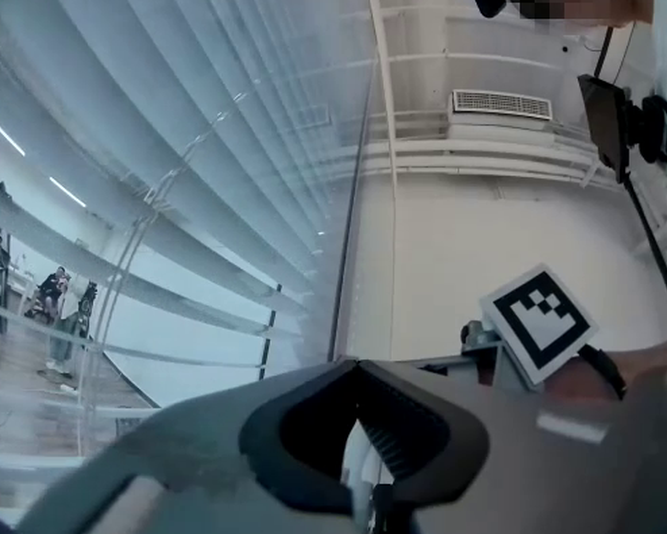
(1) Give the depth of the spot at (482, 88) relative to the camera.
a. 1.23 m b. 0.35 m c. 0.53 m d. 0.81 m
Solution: a.
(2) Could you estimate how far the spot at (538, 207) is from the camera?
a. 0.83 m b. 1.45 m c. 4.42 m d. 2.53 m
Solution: b.
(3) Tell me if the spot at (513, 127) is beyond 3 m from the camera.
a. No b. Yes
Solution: a.
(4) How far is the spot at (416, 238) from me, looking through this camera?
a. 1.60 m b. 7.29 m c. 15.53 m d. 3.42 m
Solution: a.
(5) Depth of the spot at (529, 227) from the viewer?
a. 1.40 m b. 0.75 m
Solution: a.
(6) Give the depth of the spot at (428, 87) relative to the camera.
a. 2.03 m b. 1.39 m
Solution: b.
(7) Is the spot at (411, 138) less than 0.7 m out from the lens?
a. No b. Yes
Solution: a.
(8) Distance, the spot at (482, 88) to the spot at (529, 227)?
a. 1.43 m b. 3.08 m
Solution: a.
